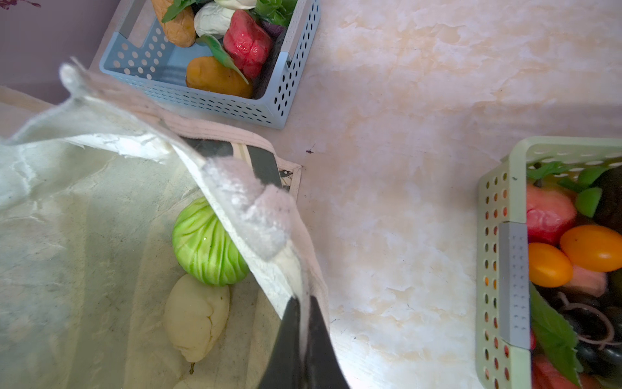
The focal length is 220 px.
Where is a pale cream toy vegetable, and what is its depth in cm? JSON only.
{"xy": [197, 303], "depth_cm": 22.8}
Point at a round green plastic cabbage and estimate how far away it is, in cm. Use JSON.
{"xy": [208, 255], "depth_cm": 21.0}
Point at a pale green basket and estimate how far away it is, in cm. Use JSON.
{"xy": [502, 335], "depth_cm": 15.8}
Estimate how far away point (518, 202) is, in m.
0.164
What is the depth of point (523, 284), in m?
0.153
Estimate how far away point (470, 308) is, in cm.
22.3
